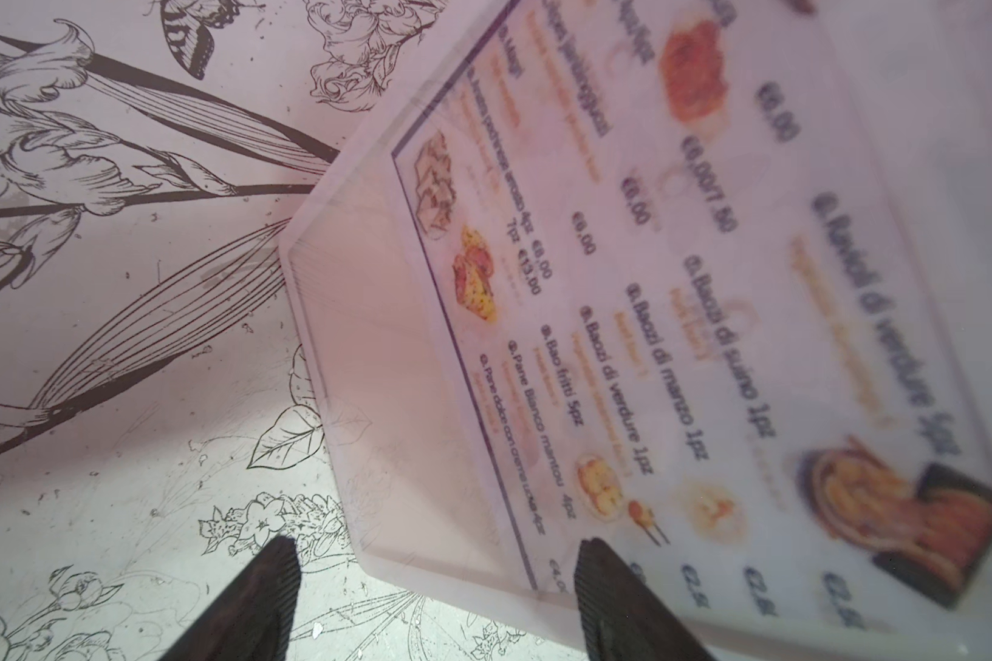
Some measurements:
Input: In this wrist-cam shot, is the Dim Sum menu located at x=713, y=391 right of the fingers?
Output: Yep
Input: For pointing straight at the Dim Sum menu located at x=713, y=391, is the needed shift up or down in the camera frame? Tell me briefly.
Output: It has to go up to point at the Dim Sum menu located at x=713, y=391.
